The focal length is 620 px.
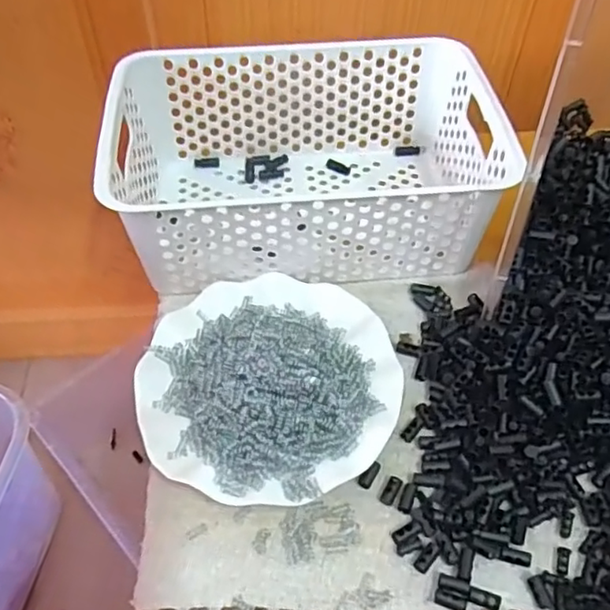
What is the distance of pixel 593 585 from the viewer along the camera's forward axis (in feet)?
1.219

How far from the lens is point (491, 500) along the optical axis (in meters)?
0.394

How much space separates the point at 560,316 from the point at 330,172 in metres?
0.271

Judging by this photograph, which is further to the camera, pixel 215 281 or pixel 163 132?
pixel 163 132

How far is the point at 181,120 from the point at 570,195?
35.1 cm

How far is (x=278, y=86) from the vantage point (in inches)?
22.64

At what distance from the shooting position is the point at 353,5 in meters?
0.620

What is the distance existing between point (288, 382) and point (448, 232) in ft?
0.576

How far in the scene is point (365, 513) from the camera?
1.328 ft

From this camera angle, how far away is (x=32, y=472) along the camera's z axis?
0.839 m

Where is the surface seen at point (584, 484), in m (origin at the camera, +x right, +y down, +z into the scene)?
(0.186, 0.120, 0.414)

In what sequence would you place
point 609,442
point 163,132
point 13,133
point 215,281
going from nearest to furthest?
point 609,442
point 215,281
point 163,132
point 13,133

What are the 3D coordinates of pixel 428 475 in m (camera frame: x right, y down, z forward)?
(0.083, 0.114, 0.416)

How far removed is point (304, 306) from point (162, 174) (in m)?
0.220

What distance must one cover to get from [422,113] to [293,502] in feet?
1.297

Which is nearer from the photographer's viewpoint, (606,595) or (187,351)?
(606,595)

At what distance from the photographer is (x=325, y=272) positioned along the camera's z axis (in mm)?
507

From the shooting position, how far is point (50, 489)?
2.819ft

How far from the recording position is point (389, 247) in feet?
1.593

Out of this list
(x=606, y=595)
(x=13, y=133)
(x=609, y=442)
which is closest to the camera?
(x=606, y=595)

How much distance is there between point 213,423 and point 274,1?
16.82 inches

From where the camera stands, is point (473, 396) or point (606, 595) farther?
point (473, 396)

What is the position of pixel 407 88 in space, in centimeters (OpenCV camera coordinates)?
(9.7, -20.5, 58.7)
